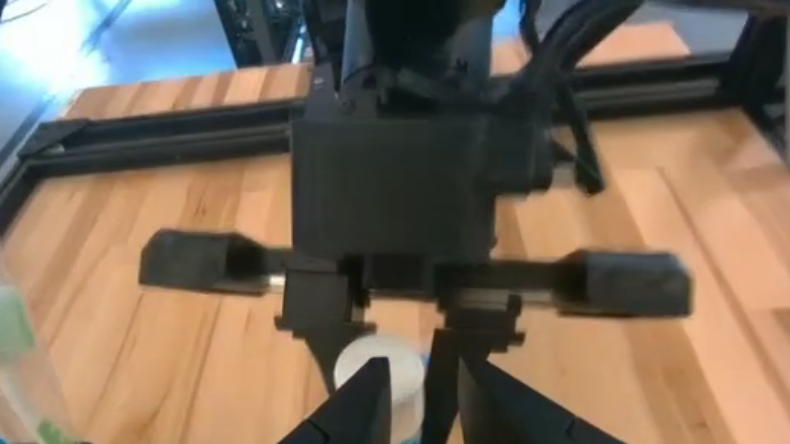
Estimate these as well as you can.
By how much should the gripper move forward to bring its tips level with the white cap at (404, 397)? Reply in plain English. In the gripper's forward direction, the gap from the tips to the white cap at (404, 397) measures 0.008 meters.
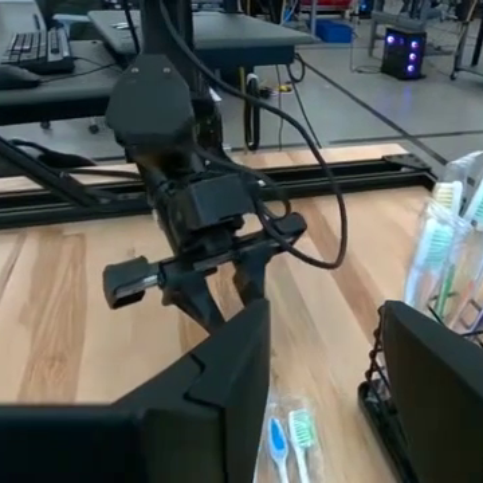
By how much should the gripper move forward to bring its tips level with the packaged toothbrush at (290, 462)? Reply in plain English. In the gripper's forward direction, the gap from the tips to the packaged toothbrush at (290, 462) measures 0.134 meters.
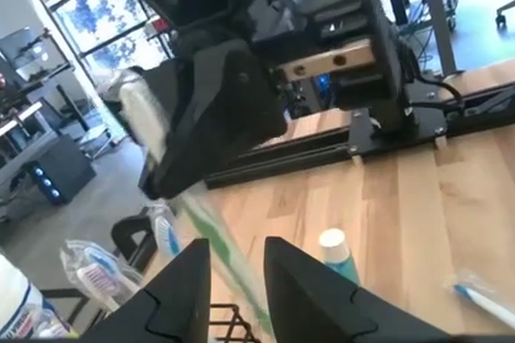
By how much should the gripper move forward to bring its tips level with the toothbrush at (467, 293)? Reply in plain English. In the gripper's forward direction, the gap from the tips to the toothbrush at (467, 293) measures 0.181 meters.
